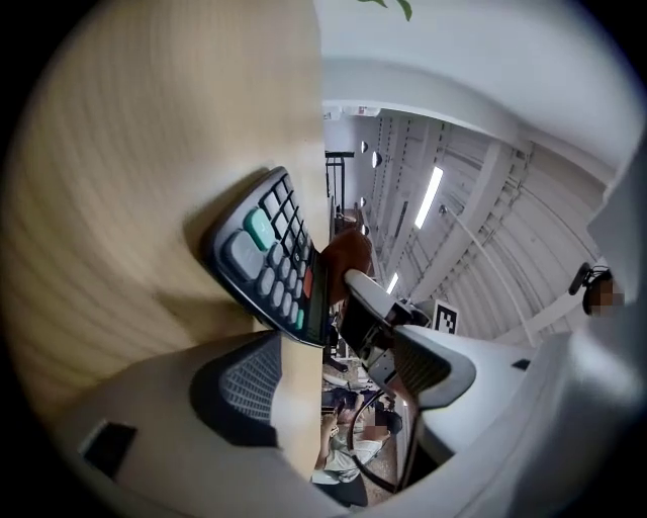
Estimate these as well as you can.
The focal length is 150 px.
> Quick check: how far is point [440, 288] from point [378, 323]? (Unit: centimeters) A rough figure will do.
361 centimeters.
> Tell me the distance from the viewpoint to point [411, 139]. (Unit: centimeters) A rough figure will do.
357 centimeters.
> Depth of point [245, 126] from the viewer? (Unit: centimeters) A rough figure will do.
8 centimeters.
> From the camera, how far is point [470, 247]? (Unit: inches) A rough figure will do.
82 inches.
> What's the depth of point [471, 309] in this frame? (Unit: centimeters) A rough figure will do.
199 centimeters.
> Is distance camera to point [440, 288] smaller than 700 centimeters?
Yes.
